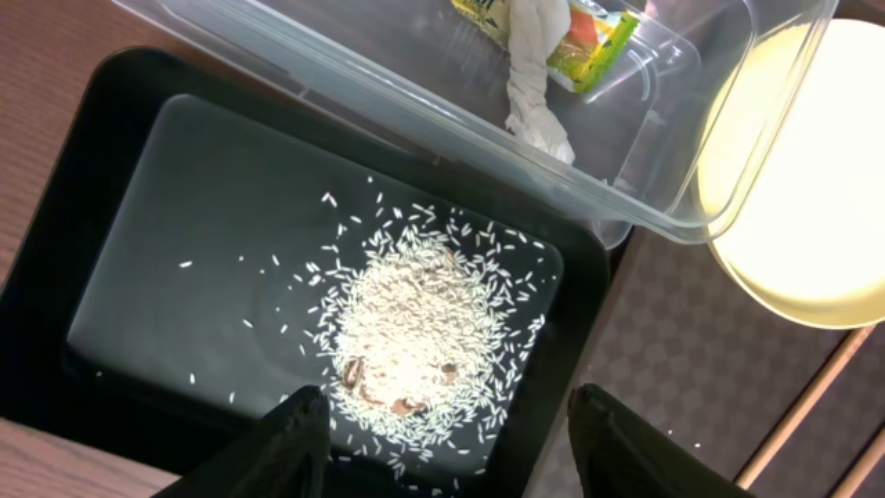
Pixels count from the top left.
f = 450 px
To line up on the snack wrapper, the camera view shows the gripper should go up.
To center on the snack wrapper, the arm must translate right.
The snack wrapper sits 26 centimetres from the camera.
